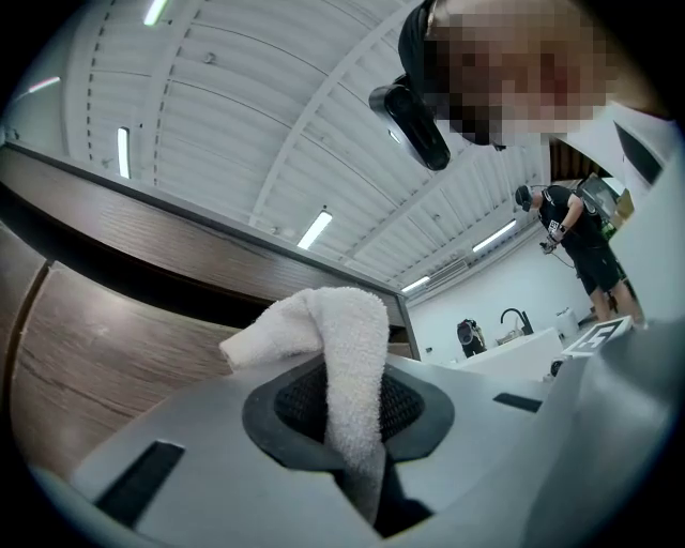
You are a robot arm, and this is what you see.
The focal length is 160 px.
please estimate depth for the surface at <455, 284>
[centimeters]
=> around 435.4cm
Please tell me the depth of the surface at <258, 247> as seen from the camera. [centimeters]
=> around 13.9cm
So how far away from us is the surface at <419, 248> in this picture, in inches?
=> around 140.6in
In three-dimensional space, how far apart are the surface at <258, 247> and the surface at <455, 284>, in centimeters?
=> around 547.0cm
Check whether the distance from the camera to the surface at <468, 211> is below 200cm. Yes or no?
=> no
